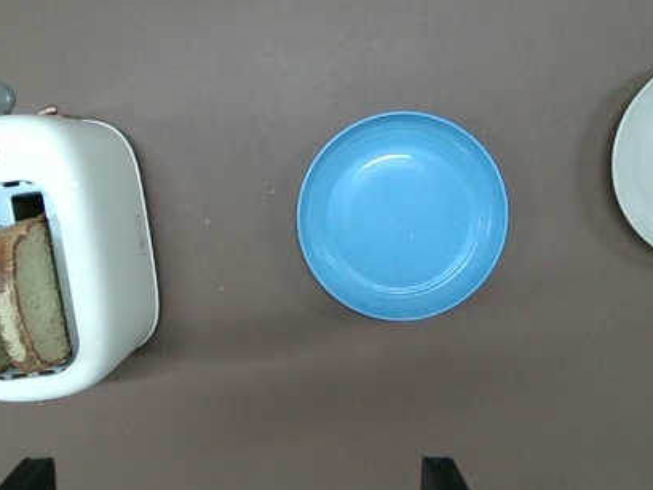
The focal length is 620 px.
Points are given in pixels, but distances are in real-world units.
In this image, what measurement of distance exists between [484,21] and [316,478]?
48.6cm

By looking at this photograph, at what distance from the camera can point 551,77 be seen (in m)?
0.601

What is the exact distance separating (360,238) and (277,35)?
21.2cm

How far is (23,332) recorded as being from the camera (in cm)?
39.7

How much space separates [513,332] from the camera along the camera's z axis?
0.633m

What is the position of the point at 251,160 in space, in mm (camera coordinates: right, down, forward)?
(-75, -83, 605)

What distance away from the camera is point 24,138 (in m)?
0.440

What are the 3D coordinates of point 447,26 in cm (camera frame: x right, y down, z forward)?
(11.4, -20.8, 59.3)

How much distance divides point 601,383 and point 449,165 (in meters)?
0.270

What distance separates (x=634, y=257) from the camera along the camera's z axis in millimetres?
626

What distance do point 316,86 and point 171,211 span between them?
189 mm

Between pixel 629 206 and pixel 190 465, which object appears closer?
pixel 629 206

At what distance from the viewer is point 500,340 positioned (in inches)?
24.97

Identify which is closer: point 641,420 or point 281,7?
point 281,7

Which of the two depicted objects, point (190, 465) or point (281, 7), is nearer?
point (281, 7)

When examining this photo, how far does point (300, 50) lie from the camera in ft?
1.942

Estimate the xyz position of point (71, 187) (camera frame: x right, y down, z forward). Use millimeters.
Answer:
(-191, -43, 448)

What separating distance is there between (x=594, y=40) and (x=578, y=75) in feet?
0.115

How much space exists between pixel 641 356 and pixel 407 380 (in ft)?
0.760

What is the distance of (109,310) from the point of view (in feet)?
1.552

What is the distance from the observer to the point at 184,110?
1.959 feet
